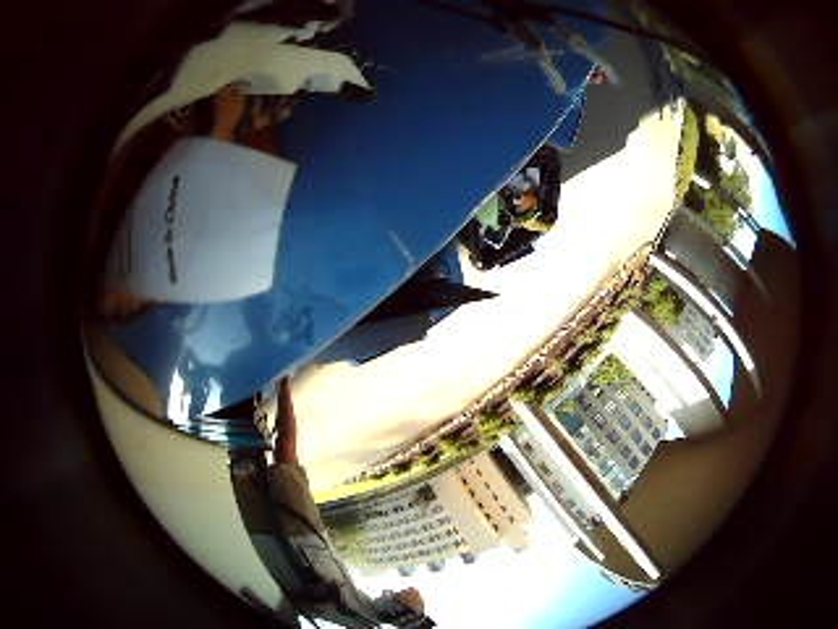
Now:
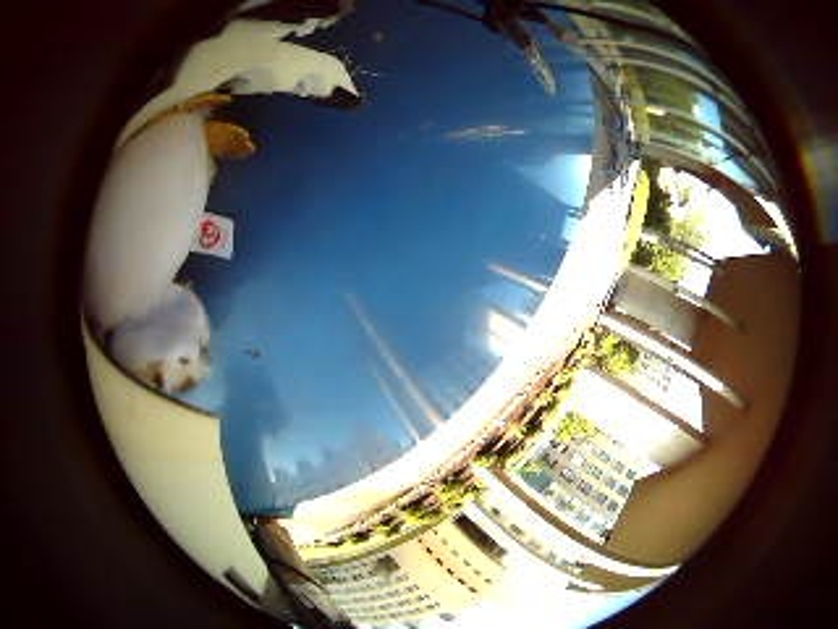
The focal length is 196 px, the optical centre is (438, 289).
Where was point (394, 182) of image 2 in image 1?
out of view
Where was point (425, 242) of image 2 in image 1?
out of view
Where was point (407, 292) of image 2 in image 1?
out of view
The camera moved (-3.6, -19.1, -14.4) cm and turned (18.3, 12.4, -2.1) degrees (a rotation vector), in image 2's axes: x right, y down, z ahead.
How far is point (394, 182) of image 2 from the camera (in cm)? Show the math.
Match in image 1: out of view, so can't triangulate
Depth ~ 8.8 cm
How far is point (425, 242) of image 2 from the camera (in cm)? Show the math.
Match in image 1: out of view, so can't triangulate
Depth ~ 11.4 cm
